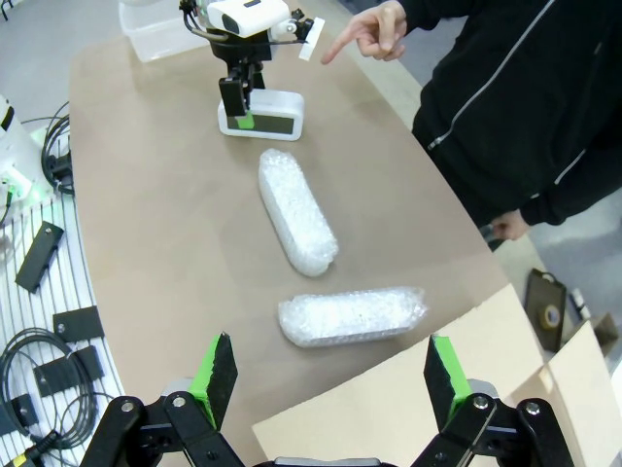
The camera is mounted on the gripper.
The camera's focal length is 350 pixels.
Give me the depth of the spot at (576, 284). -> approx. 155.7 cm
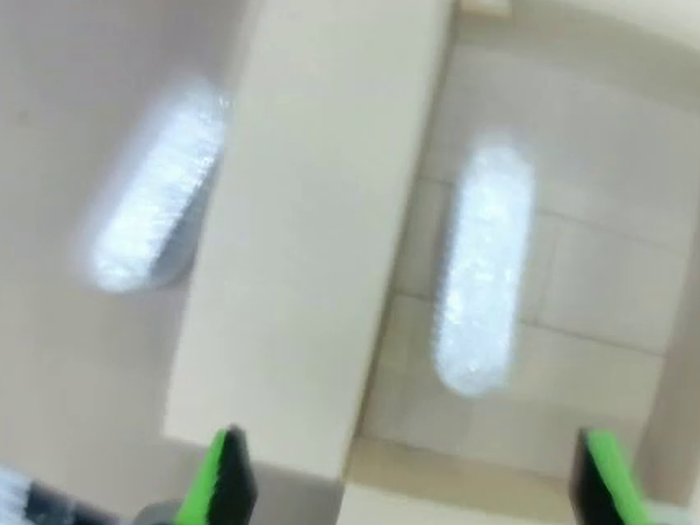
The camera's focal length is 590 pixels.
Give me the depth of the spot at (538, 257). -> approx. 46.2 cm
